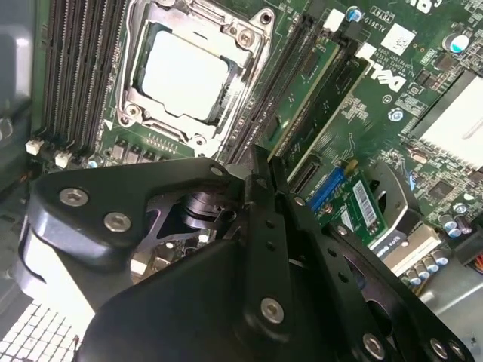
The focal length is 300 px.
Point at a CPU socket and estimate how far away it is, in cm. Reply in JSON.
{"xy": [195, 58], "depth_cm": 16.5}
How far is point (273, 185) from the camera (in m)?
0.141
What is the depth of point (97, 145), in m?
0.212
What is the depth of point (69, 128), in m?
0.205
